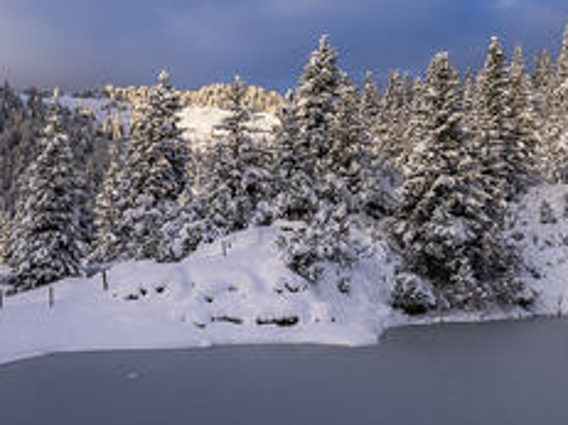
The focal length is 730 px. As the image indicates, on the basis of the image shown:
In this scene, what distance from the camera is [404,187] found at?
3928cm

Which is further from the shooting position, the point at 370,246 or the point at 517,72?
the point at 517,72

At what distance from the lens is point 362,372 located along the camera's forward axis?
1046 inches

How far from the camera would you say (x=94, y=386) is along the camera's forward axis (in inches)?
991

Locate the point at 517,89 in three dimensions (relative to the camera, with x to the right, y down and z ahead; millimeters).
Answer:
(18463, -9632, 55111)

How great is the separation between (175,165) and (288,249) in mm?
16977

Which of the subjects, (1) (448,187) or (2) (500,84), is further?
(2) (500,84)

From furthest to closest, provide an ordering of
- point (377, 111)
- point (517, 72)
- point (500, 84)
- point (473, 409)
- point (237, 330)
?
point (377, 111), point (517, 72), point (500, 84), point (237, 330), point (473, 409)

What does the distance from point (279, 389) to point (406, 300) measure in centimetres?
1503

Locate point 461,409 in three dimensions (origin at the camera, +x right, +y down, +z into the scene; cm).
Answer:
(523, 571, 2082)

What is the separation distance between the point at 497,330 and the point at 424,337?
13.8 feet

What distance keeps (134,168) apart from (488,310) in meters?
25.1

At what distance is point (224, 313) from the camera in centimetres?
3423

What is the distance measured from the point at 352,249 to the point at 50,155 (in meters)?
21.5

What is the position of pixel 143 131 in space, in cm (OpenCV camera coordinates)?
(-896, -539, 4938)

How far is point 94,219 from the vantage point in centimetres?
6194

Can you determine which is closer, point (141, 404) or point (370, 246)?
point (141, 404)

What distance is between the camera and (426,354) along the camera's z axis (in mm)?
29393

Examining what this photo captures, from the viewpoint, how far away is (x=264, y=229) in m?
40.5

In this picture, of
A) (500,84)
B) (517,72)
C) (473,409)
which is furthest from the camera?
(517,72)

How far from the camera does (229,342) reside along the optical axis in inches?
1288

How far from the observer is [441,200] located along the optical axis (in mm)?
38848

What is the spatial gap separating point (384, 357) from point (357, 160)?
15980 mm
